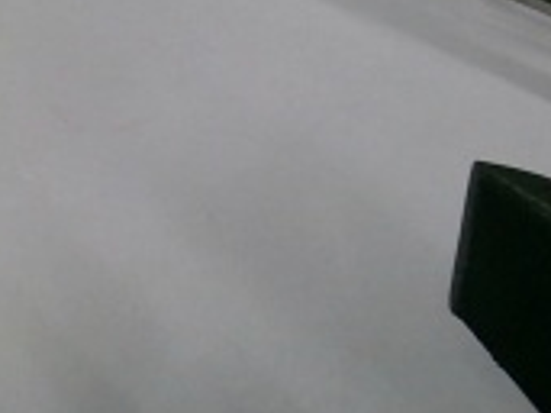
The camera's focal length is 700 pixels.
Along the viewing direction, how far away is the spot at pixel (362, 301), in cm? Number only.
15.4
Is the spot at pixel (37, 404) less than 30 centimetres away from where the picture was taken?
yes
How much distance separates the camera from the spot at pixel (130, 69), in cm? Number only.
20.0
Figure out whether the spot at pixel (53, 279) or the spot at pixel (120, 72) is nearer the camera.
spot at pixel (53, 279)
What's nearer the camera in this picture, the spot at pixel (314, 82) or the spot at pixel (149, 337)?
spot at pixel (149, 337)
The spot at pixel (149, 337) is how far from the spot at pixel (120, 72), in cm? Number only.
8.6
